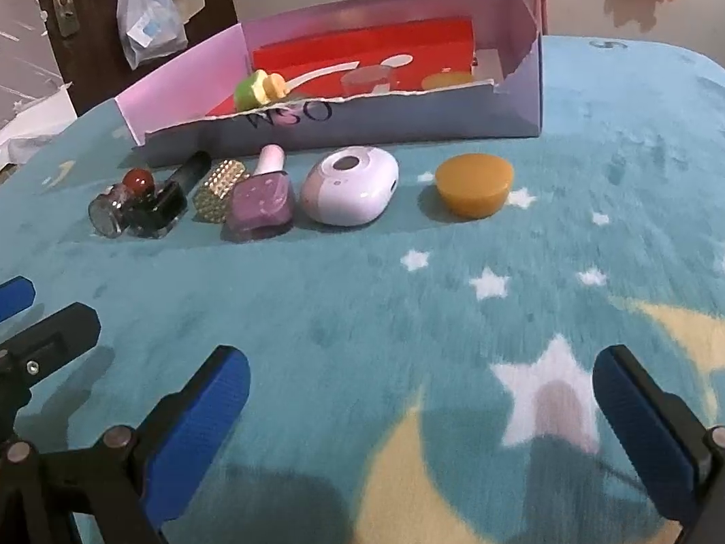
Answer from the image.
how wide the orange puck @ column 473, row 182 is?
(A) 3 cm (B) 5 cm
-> (A) 3 cm
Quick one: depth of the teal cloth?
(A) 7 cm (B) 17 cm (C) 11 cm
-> (C) 11 cm
